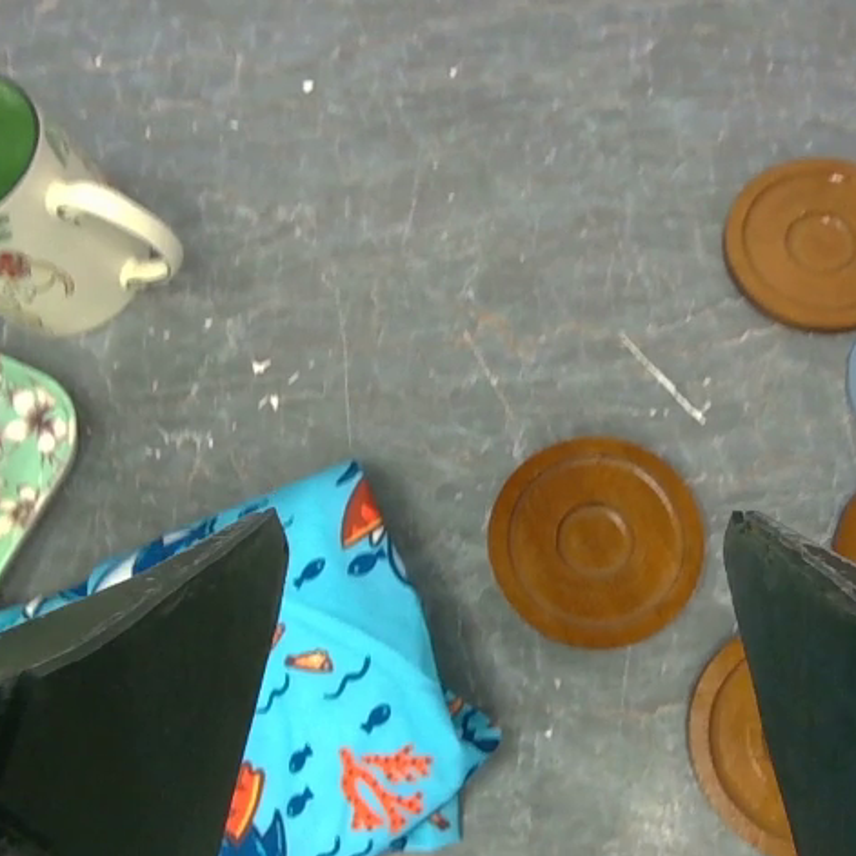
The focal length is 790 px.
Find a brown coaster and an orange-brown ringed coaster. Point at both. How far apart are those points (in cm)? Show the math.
Brown coaster: at (822, 231), depth ≈ 44.7 cm
Orange-brown ringed coaster: at (597, 517), depth ≈ 40.6 cm
Offset in the image plane ≈ 20.7 cm
Depth offset = 44.7 - 40.6 = 4.1 cm
Total distance = √(offset in the image plane² + depth offset²) = √(20.7² + 4.1²) = 21.1 cm
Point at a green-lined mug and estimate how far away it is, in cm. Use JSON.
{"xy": [19, 199], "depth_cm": 38.1}
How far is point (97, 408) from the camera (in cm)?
46.0
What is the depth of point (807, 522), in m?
0.40
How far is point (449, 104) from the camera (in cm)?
50.6
